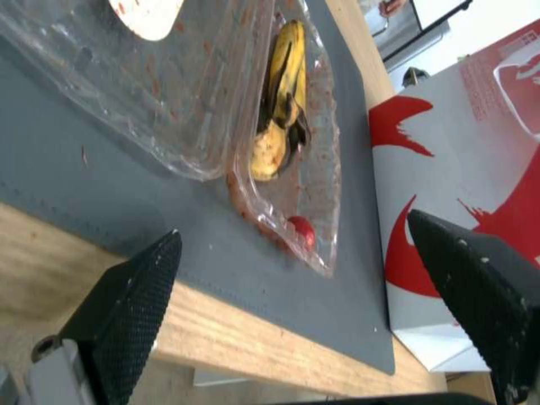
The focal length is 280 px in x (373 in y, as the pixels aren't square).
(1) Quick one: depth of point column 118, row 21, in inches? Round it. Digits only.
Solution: 5
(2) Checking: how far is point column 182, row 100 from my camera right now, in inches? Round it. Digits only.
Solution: 6
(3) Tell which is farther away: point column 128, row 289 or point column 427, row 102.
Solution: point column 427, row 102
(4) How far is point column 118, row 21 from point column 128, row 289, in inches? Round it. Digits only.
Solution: 4
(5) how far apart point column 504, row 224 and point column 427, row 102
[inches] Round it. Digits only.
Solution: 7
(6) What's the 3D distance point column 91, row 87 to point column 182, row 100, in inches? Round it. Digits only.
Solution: 2
